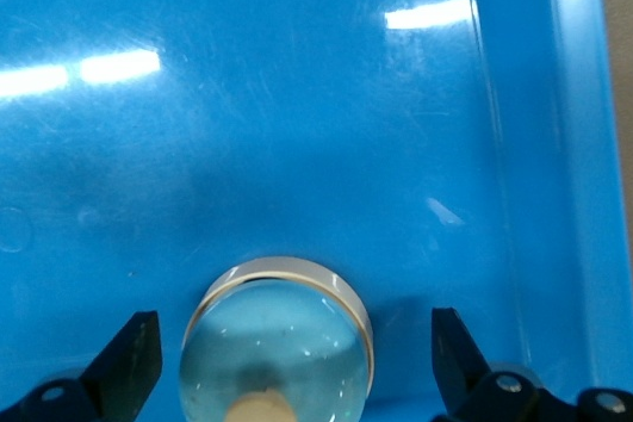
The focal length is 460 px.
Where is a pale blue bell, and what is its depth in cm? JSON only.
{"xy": [277, 362], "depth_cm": 13.2}
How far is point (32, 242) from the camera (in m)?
0.164
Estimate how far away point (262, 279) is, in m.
0.152
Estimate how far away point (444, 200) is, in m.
0.156
